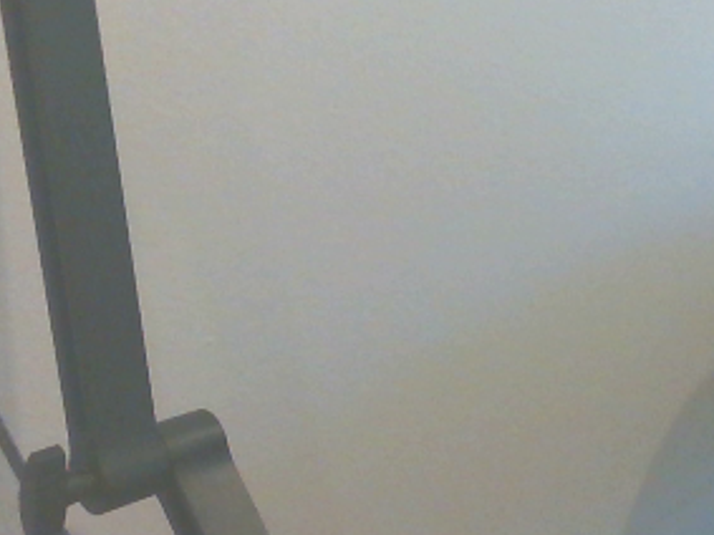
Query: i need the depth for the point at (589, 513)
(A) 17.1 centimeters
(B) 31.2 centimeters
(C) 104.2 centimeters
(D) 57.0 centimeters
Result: C
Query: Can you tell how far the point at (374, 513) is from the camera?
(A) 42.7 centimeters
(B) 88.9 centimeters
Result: B
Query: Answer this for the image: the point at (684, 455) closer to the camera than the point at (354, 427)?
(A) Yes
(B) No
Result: B
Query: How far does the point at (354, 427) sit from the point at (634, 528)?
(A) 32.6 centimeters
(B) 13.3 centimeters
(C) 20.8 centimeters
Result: A
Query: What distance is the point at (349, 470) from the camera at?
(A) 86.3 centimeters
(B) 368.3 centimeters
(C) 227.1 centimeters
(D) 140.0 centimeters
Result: A
